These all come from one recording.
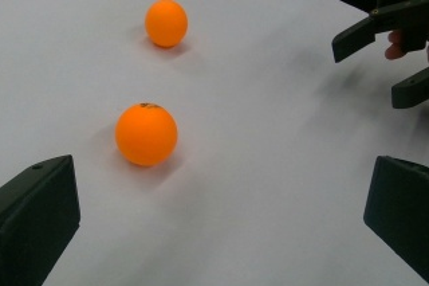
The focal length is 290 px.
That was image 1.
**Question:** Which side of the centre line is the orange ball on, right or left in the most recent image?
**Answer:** left

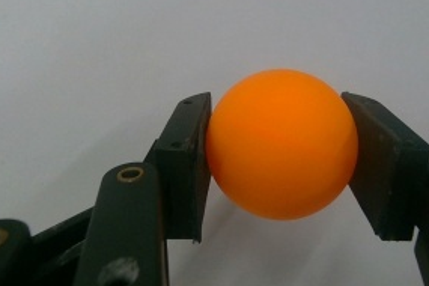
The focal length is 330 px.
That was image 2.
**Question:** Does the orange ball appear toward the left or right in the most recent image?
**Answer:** right

